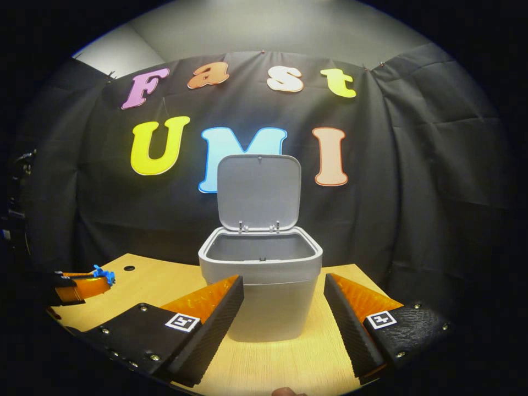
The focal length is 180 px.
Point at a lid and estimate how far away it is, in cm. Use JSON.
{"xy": [258, 176], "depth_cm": 39.4}
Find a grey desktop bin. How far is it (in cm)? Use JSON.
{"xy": [258, 248], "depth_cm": 42.3}
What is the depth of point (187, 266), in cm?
59.8
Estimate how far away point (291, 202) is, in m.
0.430
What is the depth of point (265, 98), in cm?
65.2
